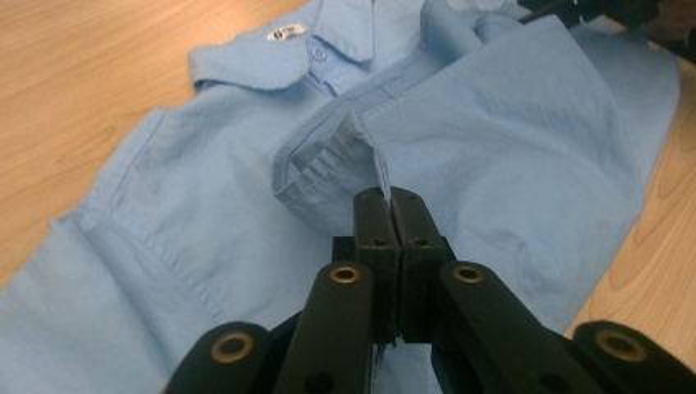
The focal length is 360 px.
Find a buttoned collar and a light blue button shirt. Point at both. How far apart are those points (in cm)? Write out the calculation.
Buttoned collar: at (260, 61), depth: about 24.9 cm
Light blue button shirt: at (183, 253), depth: about 18.4 cm
Gap across the image: about 12.7 cm
Depth gap = 24.9 - 18.4 = 6.5 cm
Distance = sqrt(gap across the image^2 + depth gap^2) = sqrt(12.7^2 + 6.5^2) = 14.3 cm
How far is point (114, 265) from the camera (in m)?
0.18
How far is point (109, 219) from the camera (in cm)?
18.6
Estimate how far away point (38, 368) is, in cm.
15.2
